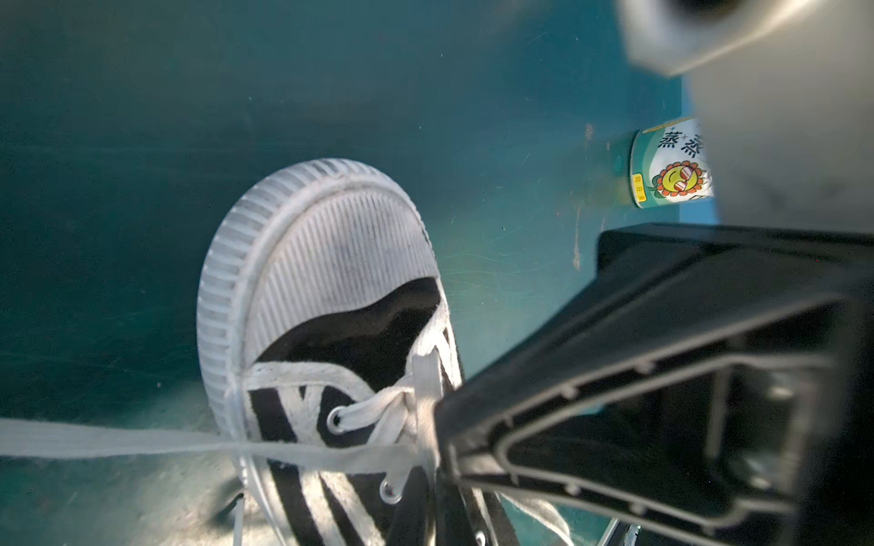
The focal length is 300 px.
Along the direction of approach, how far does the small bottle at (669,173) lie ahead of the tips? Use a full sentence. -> The small bottle at (669,173) lies ahead of the gripper tips, along the gripper axis, by 260mm.
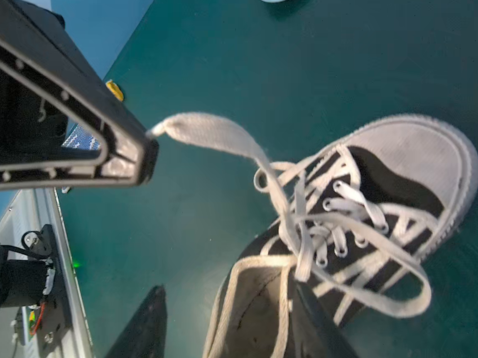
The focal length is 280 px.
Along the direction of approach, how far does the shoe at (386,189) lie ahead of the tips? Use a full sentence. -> The shoe at (386,189) lies ahead of the gripper tips, along the gripper axis, by 100mm.
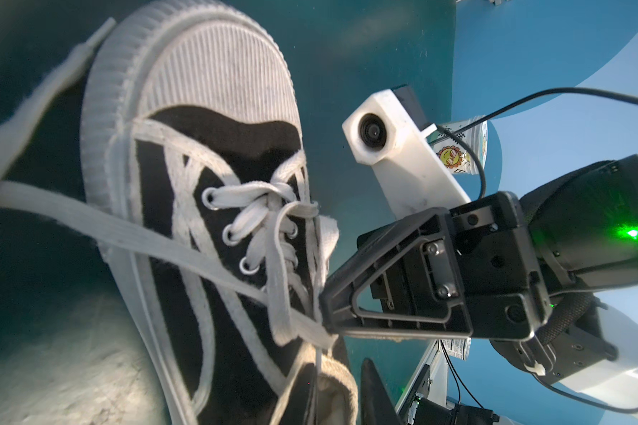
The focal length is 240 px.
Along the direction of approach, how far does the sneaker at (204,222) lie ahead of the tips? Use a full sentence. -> The sneaker at (204,222) lies ahead of the gripper tips, along the gripper axis, by 22mm.
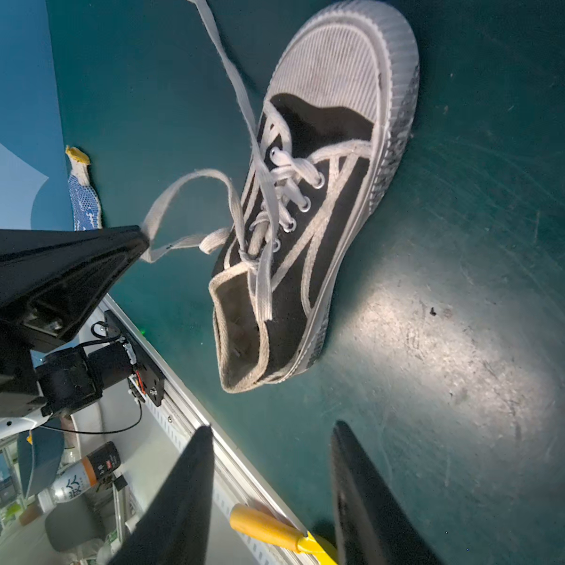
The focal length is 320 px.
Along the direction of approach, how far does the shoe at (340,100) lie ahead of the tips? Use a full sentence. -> The shoe at (340,100) lies ahead of the gripper tips, along the gripper axis, by 122mm.
